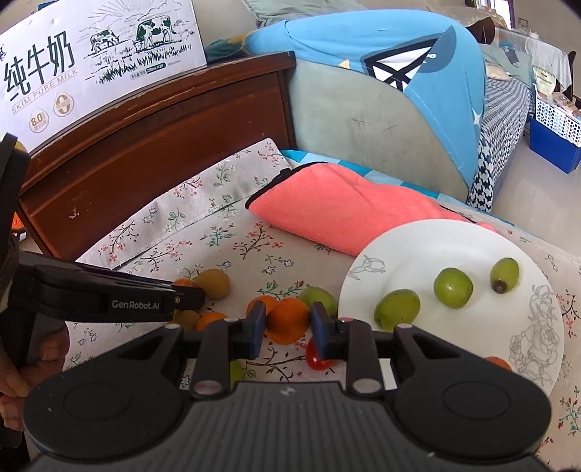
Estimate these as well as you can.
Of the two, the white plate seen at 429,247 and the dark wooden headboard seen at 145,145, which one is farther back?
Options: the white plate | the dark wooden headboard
the dark wooden headboard
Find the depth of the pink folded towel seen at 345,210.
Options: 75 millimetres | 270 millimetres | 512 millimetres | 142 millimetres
270 millimetres
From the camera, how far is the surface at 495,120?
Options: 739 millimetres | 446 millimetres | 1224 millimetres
446 millimetres
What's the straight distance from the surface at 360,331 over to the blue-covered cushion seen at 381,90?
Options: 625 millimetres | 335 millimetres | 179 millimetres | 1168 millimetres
335 millimetres
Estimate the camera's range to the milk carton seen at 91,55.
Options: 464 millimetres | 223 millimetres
223 millimetres
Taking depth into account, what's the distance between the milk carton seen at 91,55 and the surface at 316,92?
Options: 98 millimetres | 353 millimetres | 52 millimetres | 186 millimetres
353 millimetres
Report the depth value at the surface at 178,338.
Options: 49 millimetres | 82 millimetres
82 millimetres
